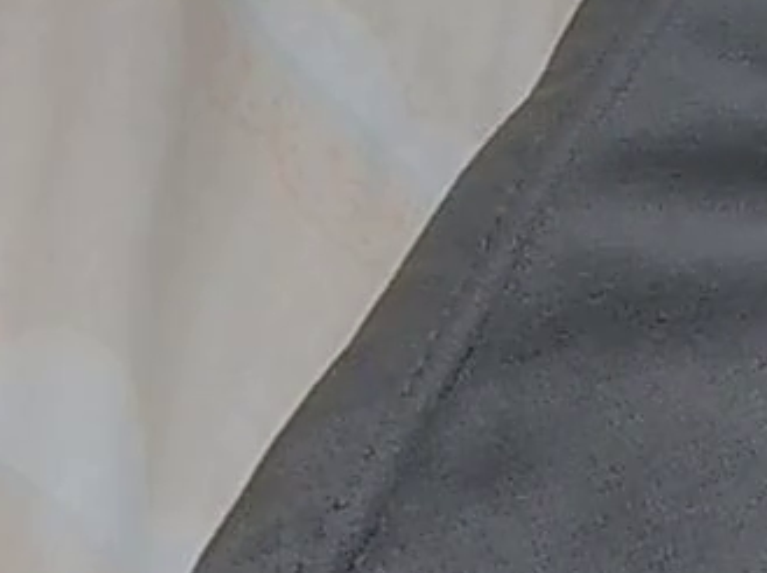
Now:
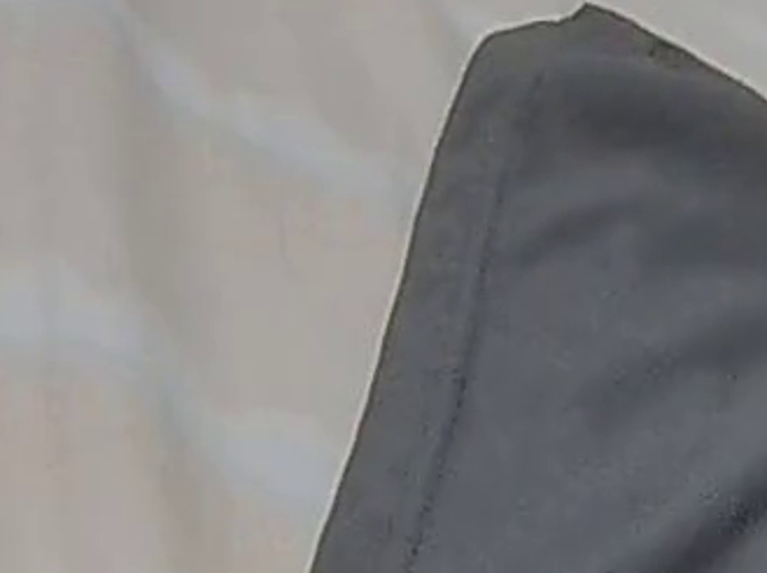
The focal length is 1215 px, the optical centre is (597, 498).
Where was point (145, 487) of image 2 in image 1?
[162, 4]
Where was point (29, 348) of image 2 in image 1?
out of view
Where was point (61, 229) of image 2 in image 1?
out of view
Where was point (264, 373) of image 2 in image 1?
out of view
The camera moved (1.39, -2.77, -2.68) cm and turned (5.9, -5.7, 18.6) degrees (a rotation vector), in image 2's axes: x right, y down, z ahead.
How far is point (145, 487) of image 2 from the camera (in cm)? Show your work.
Match in image 1: (162, 4)
Lens distortion: too large to triangulate
Estimated depth ≈ 18.1 cm
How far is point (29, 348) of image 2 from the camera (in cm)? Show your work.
Match in image 1: out of view, so can't triangulate
Estimated depth ≈ 18.4 cm
